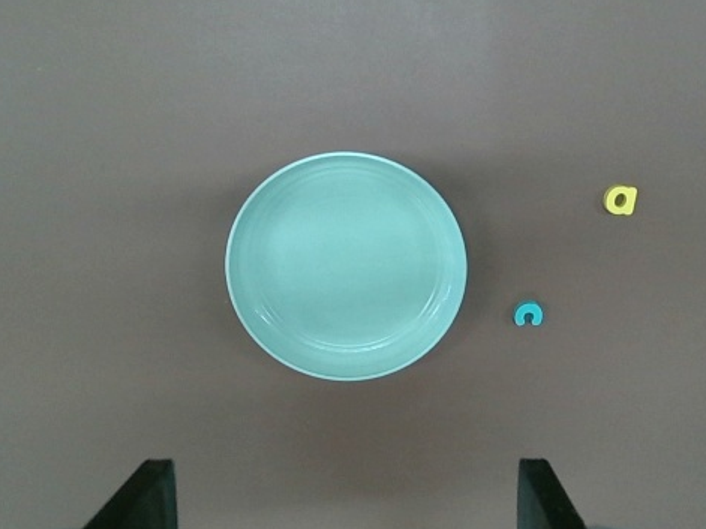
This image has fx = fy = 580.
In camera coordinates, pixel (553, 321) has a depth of 20.2 inches.
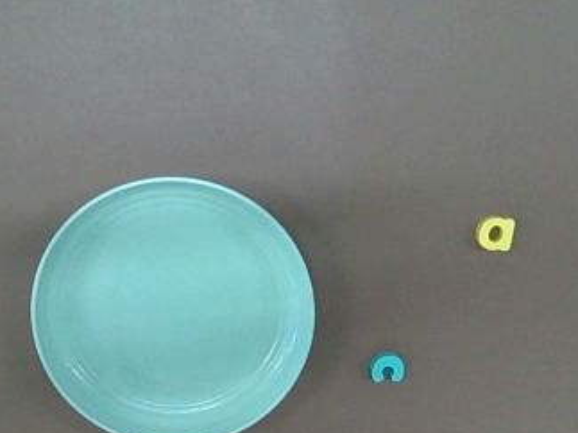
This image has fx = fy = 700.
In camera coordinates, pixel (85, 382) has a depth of 19.0 inches.
